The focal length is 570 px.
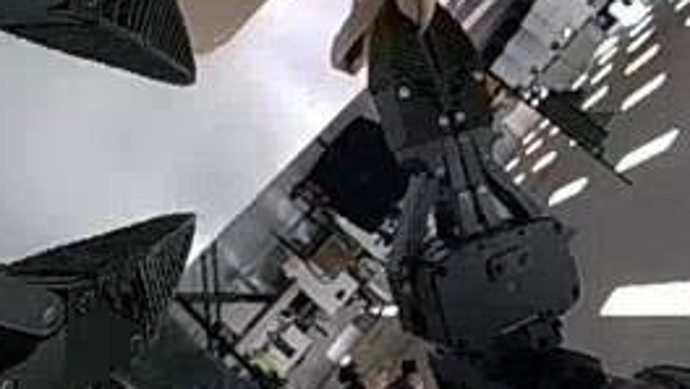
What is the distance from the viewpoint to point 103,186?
1.390ft

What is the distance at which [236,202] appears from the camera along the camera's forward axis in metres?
0.737

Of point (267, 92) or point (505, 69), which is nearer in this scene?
point (267, 92)

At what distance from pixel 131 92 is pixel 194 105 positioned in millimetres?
86

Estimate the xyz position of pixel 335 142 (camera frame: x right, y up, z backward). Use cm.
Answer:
(-6.8, 43.5, -466.5)

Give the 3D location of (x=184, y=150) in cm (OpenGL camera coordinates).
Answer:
(-13.5, 3.8, -49.0)

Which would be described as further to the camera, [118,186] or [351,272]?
[351,272]

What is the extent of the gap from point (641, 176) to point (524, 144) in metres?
4.324

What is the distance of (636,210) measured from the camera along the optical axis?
519.0cm

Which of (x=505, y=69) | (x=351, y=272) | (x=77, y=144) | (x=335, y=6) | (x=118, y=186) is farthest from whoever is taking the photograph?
(x=505, y=69)

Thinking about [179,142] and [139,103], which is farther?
[179,142]

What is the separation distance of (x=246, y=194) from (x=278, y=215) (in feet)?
14.860

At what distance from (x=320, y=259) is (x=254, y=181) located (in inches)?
201.32

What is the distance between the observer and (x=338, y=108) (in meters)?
0.801

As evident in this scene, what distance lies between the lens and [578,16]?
769.5cm

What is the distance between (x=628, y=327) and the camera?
13.526 feet

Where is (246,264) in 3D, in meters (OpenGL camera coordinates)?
(-0.934, -0.672, -5.646)

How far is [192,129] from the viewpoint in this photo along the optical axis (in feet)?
1.551

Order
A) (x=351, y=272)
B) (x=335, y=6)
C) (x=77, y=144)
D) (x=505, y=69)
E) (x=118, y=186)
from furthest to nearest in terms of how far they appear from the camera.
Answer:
(x=505, y=69), (x=351, y=272), (x=335, y=6), (x=118, y=186), (x=77, y=144)

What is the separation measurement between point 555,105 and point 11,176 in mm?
5227

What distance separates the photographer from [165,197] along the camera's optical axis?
0.537 meters

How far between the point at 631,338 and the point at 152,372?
12.163ft

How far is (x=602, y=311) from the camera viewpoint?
15.159 feet
